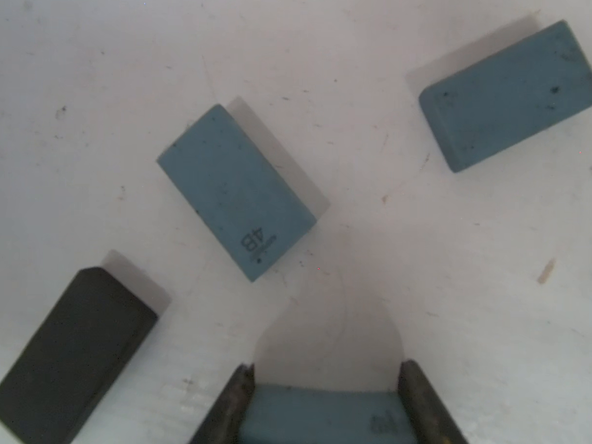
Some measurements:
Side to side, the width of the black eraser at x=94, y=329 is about 2.6 cm.
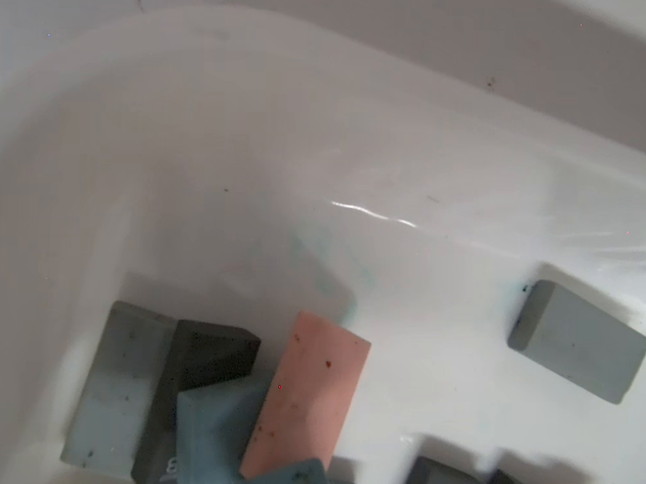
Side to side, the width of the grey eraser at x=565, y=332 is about 2.4 cm.
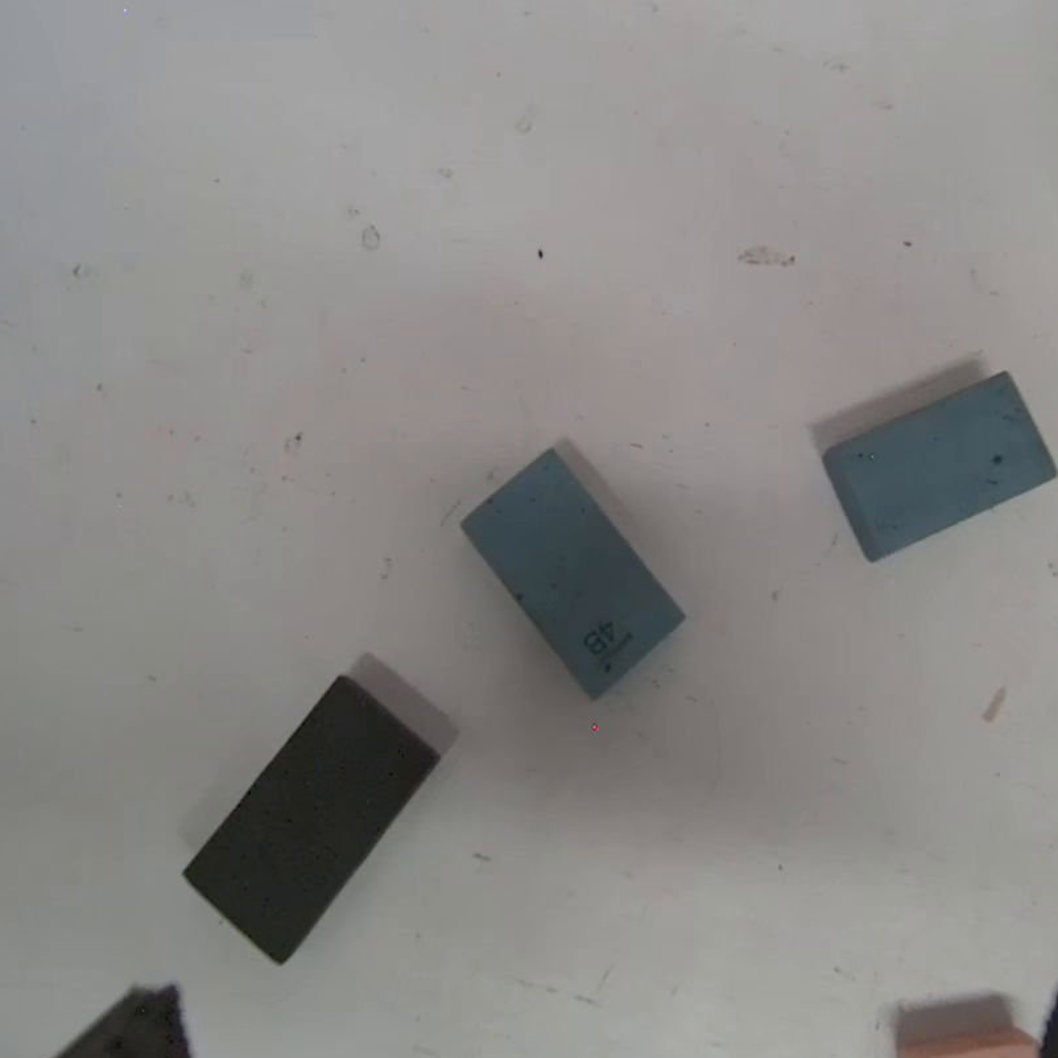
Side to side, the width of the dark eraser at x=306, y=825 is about 2.5 cm.
